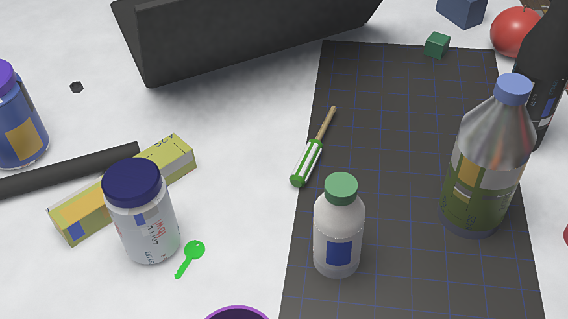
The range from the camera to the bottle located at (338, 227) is 50.8 centimeters.
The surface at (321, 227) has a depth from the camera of 51.7 centimeters.
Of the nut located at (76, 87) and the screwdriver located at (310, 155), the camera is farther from the nut.
